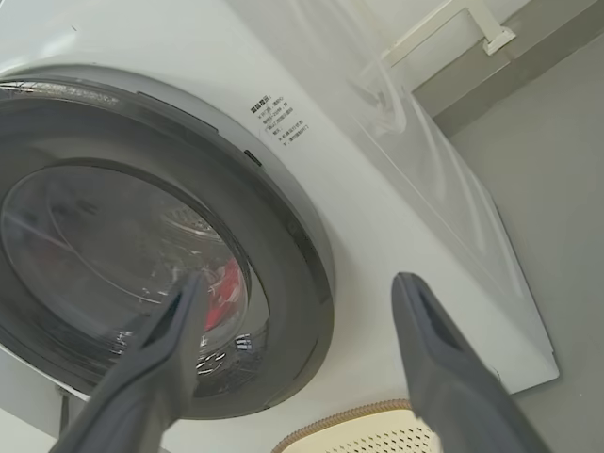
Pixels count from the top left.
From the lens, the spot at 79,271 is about 59 cm away.
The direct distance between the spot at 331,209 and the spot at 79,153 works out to 23 cm.
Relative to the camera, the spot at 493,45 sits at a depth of 102 cm.
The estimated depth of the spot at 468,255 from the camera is 48 cm.
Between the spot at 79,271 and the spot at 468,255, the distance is 47 cm.
